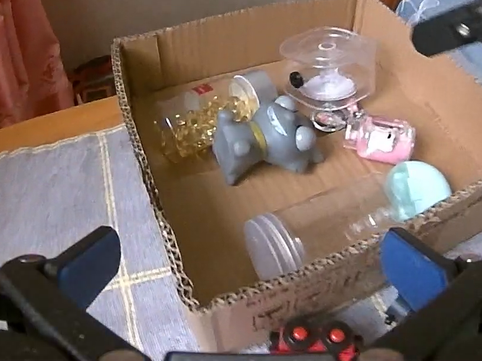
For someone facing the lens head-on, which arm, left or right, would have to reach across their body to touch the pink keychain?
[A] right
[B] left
[A]
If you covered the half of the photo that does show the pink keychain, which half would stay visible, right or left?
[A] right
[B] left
[B]
